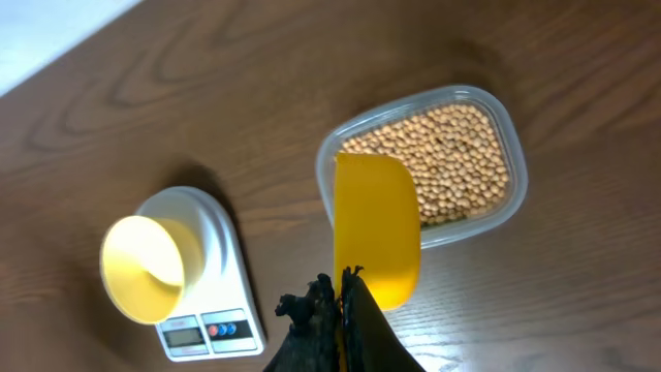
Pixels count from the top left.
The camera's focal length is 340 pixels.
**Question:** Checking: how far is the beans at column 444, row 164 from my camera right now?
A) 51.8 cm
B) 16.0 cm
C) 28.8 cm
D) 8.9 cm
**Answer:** C)

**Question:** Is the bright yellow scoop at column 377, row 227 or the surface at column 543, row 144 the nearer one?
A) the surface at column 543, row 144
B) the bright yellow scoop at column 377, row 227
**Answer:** B)

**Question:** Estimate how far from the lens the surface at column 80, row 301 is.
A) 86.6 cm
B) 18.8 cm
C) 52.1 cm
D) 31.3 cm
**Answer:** C)

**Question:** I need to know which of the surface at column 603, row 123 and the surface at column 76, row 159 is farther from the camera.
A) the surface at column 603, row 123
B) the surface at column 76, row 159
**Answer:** B)

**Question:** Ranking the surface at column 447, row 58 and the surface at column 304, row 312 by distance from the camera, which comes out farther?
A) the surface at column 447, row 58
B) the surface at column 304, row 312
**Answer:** A)

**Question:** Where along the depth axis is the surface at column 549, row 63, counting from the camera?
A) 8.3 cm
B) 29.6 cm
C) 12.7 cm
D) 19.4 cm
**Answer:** B)

